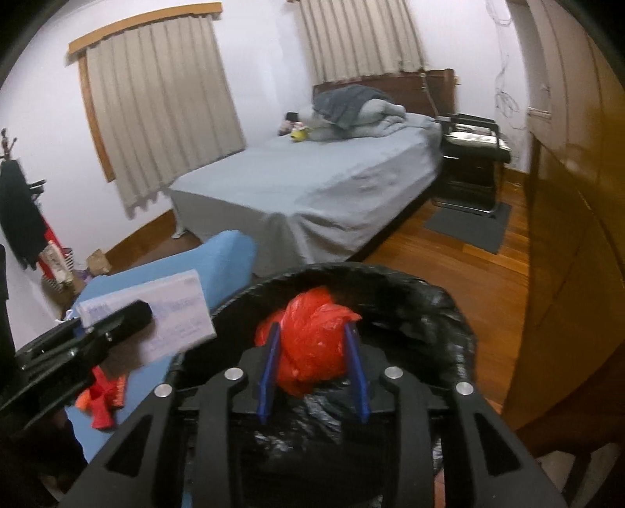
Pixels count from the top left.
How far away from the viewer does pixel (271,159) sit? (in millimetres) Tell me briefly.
Pixel (271,159) appears at a camera distance of 1405 mm.
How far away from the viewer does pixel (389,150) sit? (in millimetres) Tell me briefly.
Pixel (389,150) appears at a camera distance of 1120 mm.
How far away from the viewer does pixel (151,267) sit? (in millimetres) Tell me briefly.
Pixel (151,267) appears at a camera distance of 500 mm.
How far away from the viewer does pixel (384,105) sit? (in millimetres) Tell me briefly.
Pixel (384,105) appears at a camera distance of 1349 mm.
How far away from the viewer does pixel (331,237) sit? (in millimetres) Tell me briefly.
Pixel (331,237) appears at a camera distance of 885 mm.
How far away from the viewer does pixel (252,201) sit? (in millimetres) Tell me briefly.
Pixel (252,201) appears at a camera distance of 877 mm.
